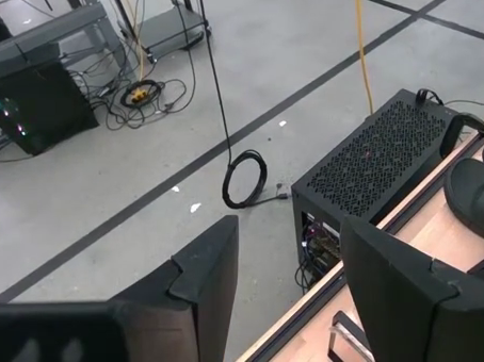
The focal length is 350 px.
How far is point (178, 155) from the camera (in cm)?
199.4
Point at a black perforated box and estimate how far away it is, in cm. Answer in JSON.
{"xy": [359, 181], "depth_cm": 100.4}
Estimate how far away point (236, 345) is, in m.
1.306
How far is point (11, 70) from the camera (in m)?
1.838
